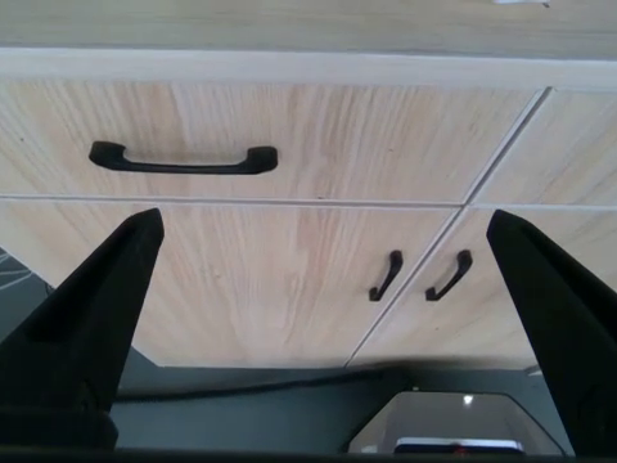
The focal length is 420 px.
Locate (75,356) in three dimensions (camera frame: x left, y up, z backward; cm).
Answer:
(4.3, -2.3, -7.8)

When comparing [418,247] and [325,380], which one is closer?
[418,247]

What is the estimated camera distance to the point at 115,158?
0.285m

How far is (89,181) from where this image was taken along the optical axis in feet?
1.067

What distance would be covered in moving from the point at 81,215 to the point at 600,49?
390mm

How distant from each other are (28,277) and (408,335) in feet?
2.968

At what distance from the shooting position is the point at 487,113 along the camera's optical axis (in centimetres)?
26.8

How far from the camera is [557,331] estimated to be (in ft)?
0.325

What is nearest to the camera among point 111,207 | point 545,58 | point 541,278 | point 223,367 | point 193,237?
point 541,278

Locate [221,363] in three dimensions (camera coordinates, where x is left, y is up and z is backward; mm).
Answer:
(185, -281, -905)

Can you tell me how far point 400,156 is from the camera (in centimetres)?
30.4

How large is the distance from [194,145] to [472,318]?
0.506 m

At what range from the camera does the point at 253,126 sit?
27.6 centimetres

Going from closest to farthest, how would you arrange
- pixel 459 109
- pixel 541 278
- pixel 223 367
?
pixel 541 278, pixel 459 109, pixel 223 367

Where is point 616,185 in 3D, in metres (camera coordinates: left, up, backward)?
(-0.241, 0.036, -0.341)

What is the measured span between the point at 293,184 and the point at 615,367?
26.8cm

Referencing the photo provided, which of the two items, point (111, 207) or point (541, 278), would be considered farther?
point (111, 207)

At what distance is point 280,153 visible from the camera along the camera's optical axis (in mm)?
300

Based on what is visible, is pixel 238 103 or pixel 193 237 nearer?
pixel 238 103

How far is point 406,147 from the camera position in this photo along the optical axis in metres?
0.296

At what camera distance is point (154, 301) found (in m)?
0.557

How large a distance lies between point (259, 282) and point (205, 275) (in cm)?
6.4

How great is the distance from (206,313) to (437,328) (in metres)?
0.362
